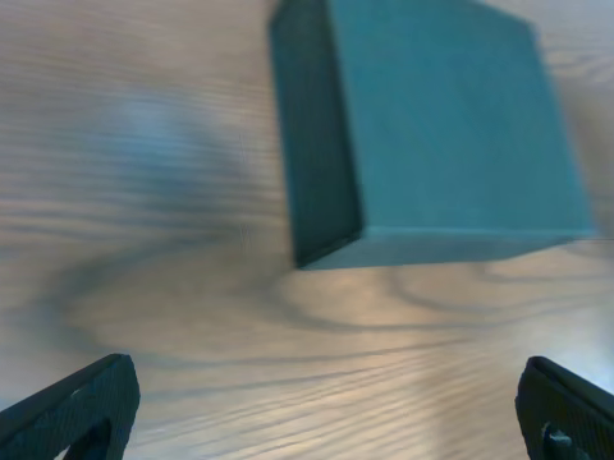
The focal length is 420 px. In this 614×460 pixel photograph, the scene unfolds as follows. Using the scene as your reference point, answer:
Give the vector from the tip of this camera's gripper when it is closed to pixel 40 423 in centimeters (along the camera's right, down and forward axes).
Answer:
(-4.6, -0.3, -2.8)

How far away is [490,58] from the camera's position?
28.0 centimetres

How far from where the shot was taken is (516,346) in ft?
1.093

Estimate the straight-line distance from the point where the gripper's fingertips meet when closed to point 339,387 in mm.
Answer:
171

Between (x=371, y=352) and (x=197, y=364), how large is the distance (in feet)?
0.367

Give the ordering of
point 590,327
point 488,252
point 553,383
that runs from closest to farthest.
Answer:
1. point 553,383
2. point 488,252
3. point 590,327

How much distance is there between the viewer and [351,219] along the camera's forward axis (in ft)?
0.661

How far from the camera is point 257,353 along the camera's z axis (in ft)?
0.774

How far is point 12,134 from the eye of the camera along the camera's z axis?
21.1 cm

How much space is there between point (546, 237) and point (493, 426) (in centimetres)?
14.7

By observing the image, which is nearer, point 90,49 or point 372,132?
point 372,132

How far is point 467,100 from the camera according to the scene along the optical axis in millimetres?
253

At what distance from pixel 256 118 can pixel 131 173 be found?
0.295 feet

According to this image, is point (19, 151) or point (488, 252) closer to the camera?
point (19, 151)

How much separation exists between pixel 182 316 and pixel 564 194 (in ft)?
0.846

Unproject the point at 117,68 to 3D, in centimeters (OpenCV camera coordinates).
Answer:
(-11.0, -9.4, 24.5)

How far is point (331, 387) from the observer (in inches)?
9.85

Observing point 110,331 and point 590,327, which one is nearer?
point 110,331

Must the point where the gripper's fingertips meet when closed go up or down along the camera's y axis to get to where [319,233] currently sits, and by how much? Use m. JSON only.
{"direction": "up", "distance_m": 0.032}

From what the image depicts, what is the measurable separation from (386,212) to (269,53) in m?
0.168

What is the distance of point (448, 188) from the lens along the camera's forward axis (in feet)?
0.731

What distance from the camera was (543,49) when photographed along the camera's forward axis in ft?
1.645

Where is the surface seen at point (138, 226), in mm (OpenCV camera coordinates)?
(-90, -2, 226)

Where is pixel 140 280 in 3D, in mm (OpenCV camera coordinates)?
(-86, 26, 219)

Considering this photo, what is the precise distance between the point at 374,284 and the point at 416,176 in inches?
3.84

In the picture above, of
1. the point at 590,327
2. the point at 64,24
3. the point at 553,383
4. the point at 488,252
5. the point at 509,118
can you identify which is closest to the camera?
the point at 553,383

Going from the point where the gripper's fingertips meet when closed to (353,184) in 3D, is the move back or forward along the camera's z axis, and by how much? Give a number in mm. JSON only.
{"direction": "forward", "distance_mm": 105}
